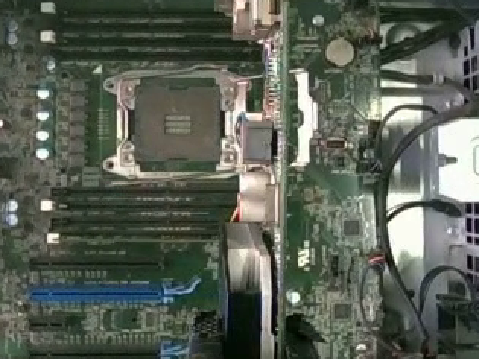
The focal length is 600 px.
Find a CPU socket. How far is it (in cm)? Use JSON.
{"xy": [175, 116], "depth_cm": 41.7}
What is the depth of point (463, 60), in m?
0.433
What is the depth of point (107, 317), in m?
0.411
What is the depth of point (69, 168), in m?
0.414
